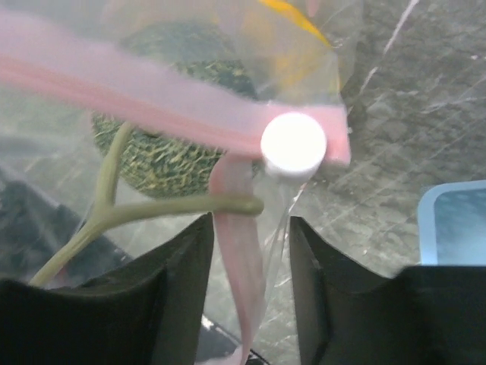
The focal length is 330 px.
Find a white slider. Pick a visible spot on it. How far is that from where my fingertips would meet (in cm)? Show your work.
Where the fingertips would meet: pixel (252, 222), depth ~ 14.9 cm
White slider: pixel (293, 138), depth ~ 8.0 cm
Forward = object depth - fingertip depth = 8.0 - 14.9 = -6.9 cm
Right of the fingertips ~ 1.3 cm
Down from the fingertips ~ -2.9 cm
Straight-line distance = sqrt(forward**2 + right**2 + down**2) = sqrt((-6.9)**2 + 1.3**2 + (-2.9)**2) = 7.6 cm
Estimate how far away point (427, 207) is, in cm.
22.4
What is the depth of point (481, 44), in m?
0.28
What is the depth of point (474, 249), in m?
0.29
